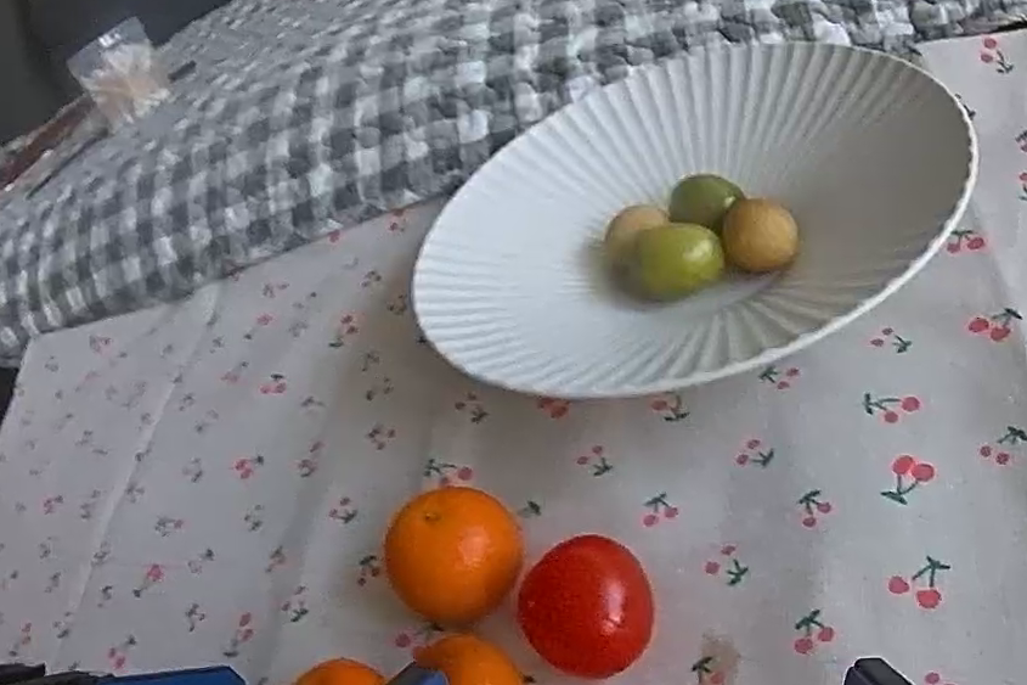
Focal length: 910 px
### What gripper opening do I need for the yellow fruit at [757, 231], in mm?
Close to 28 millimetres.

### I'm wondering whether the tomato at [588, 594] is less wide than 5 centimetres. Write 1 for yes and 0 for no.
1

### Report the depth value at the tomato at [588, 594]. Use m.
0.240 metres.

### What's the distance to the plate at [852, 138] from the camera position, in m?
Maybe 0.338 metres.

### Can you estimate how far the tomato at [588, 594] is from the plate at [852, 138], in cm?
Estimated: 21.3 centimetres.

